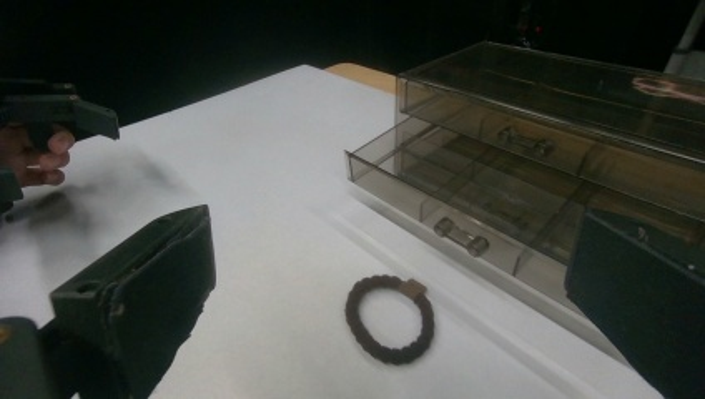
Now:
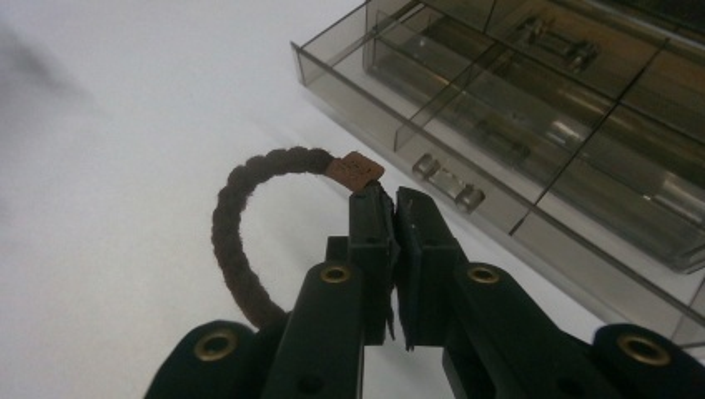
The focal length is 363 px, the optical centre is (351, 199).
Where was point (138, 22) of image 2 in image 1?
[229, 148]
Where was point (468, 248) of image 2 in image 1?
[485, 299]
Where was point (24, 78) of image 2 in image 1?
[148, 185]
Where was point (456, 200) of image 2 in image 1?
[467, 247]
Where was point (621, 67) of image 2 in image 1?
[572, 153]
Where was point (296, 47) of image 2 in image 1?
[348, 153]
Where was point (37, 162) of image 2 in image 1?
hidden
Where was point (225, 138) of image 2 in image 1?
[290, 222]
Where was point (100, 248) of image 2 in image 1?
hidden
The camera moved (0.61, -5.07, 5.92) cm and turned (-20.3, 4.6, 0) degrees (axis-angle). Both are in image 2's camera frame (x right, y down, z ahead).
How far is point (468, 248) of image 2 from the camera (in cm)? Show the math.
In image 1: (485, 299)
Lens distortion: small
With the camera's turn undone = (485, 299) rotated by (20.3, -4.6, 0) degrees = (449, 167)
Disparity in y = 167 − 248 = -81 px
Pixels from centre = 167 − 199 = -32 px
Depth = (focal length × move down − pixels from centre × move ahead) ÷ disparity = (363 × (-5.07) − (-32) × 5.92) ÷ (-81) = (-1840.41 − (-189.44)) ÷ (-81) = -1650.97 ÷ (-81) = 20.4 cm
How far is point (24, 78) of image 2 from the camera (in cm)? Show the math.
In image 1: (148, 185)
Lens distortion: small
With the camera's turn undone = (148, 185) rotated by (20.3, -4.6, 0) degrees = (88, 44)
Disparity in x = 88 − 24 = 64 px
Pixels from centre = 88 − 351 = -263 px
Depth = (focal length × move right − pixels from centre × move ahead) ÷ disparity = (363 × 0.61 − (-263) × 5.92) ÷ 64 = (221.43 − (-1556.96)) ÷ 64 = 1778.39 ÷ 64 = 27.8 cm
